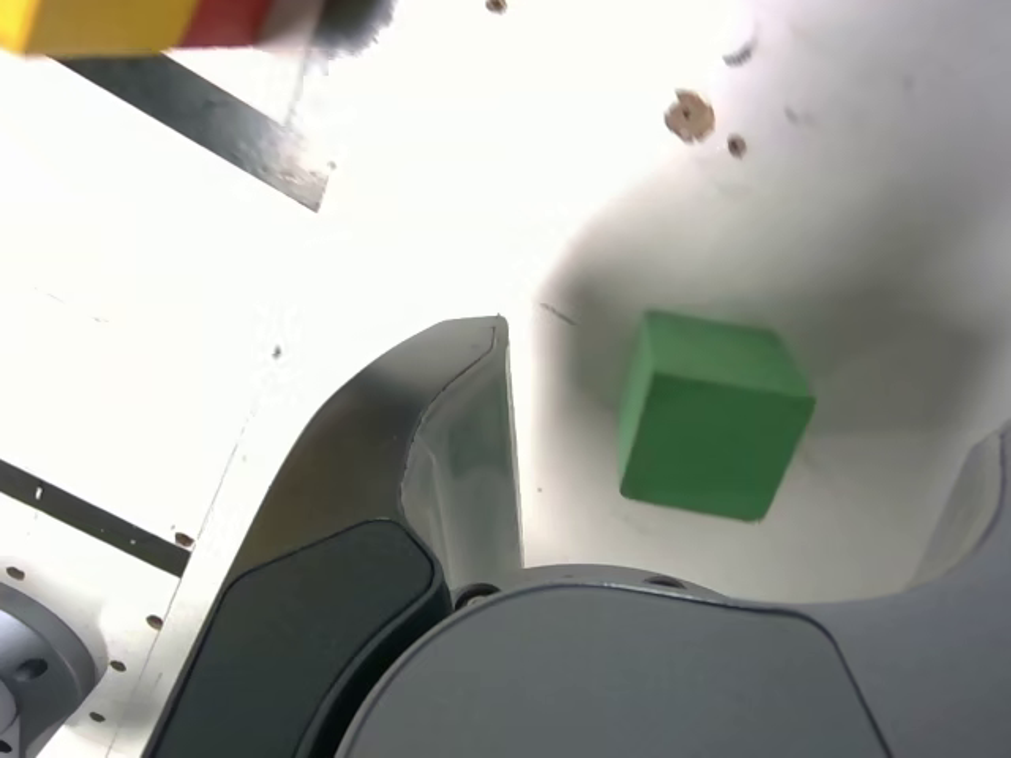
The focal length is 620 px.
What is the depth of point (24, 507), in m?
0.27
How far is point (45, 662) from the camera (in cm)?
30.1
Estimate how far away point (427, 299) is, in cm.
19.2
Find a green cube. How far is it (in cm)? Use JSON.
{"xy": [717, 403], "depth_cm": 14.9}
